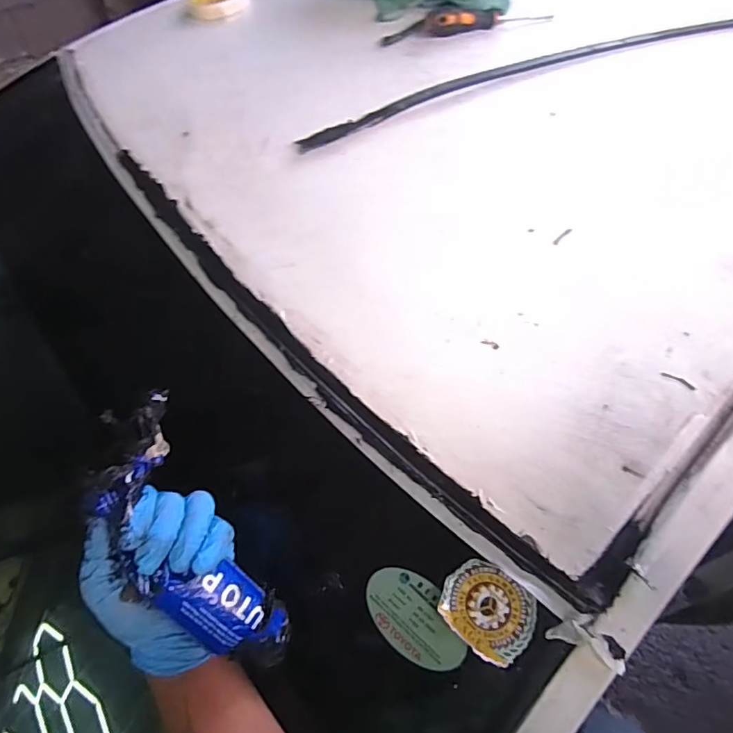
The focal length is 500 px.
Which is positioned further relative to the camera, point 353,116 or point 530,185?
point 353,116

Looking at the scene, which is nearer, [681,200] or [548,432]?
[548,432]

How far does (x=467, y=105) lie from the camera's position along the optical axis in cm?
60.8

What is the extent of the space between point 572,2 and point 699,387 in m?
0.68

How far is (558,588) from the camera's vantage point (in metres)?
0.38

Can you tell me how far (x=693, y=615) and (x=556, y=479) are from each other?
0.93m

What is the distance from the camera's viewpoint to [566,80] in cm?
64.4

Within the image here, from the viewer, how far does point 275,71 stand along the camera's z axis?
0.67 meters

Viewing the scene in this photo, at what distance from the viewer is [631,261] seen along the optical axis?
1.606 feet

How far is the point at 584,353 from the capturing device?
0.45m

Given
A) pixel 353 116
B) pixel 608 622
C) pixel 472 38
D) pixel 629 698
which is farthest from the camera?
pixel 629 698

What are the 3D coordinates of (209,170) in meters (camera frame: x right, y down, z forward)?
(-0.185, -0.230, 0.585)

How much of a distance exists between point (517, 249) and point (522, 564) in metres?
0.29

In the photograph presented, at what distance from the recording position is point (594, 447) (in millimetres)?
413

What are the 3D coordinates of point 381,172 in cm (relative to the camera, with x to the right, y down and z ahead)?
(1.6, -21.5, 55.2)

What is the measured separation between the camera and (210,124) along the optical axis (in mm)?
623

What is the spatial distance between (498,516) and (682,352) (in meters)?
0.23

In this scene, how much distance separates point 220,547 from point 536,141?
0.54 meters

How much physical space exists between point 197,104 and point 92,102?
0.578ft

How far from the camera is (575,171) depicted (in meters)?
0.55

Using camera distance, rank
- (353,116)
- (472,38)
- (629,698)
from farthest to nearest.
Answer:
1. (629,698)
2. (472,38)
3. (353,116)

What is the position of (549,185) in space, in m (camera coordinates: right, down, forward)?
(0.198, -0.195, 0.539)

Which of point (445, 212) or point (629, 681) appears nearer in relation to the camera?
point (445, 212)
